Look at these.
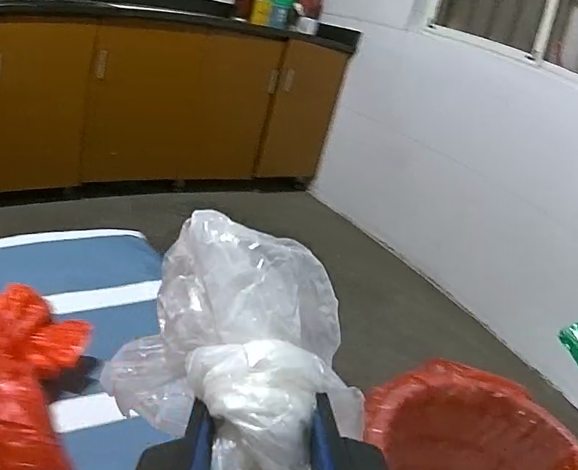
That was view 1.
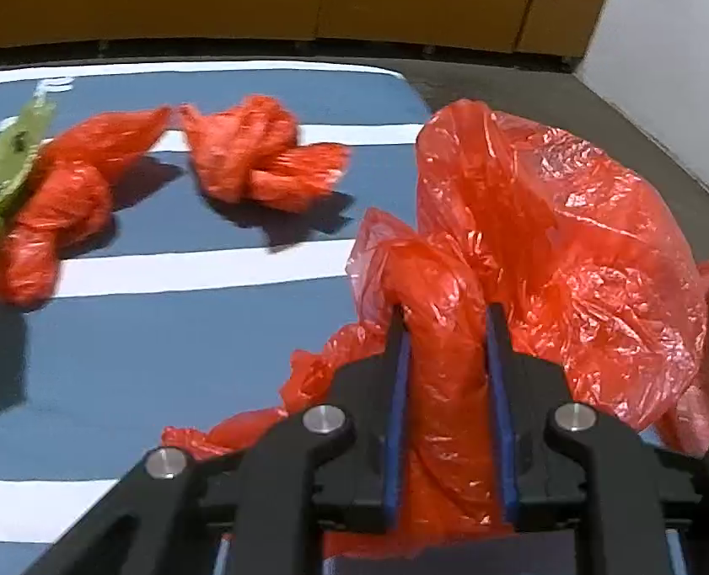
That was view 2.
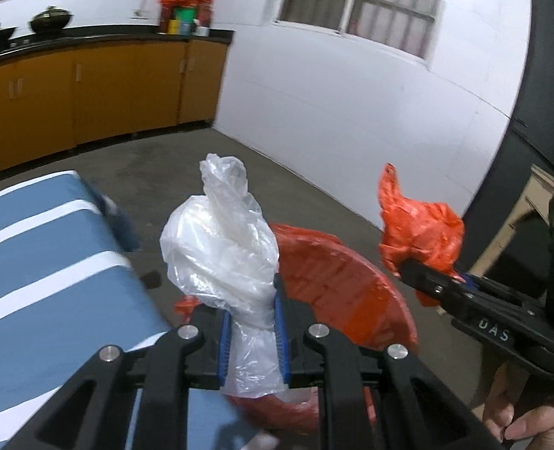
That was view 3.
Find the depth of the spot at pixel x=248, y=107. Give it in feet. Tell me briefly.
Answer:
5.8 ft from the camera.
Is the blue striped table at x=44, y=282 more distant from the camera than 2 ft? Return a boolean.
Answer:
False
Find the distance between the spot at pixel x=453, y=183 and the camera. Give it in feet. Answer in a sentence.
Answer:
The camera is 3.6 ft from the spot at pixel x=453, y=183.
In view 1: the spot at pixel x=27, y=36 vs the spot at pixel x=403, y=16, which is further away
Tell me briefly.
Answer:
The spot at pixel x=403, y=16, by depth.
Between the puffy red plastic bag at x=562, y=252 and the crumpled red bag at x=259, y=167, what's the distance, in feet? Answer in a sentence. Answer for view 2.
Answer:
It comes to 0.7 ft.
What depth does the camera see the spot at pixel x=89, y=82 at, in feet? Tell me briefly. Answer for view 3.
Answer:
Looks like 3.5 ft.
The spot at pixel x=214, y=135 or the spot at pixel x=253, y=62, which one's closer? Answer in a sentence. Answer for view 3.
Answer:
I'd say the spot at pixel x=253, y=62.
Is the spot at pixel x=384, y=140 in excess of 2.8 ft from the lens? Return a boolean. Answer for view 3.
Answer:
True
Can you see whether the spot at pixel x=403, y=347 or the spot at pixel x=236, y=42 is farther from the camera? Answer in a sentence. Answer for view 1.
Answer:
The spot at pixel x=236, y=42 is further.
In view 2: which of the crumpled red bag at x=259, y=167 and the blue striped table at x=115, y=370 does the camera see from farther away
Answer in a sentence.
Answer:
The more distant is the crumpled red bag.
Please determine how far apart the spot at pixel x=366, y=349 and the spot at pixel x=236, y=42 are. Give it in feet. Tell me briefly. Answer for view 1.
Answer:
Roughly 4.2 ft.
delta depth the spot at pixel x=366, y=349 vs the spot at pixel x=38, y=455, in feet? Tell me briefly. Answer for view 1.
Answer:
3.6 ft behind.
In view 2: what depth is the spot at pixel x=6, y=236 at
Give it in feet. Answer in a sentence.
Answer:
It's about 0.8 ft away.
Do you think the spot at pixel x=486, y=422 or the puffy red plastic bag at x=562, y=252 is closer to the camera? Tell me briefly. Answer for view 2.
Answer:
The spot at pixel x=486, y=422, it seems.
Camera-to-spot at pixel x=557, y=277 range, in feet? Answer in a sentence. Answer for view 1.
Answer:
The depth is 4.4 ft.
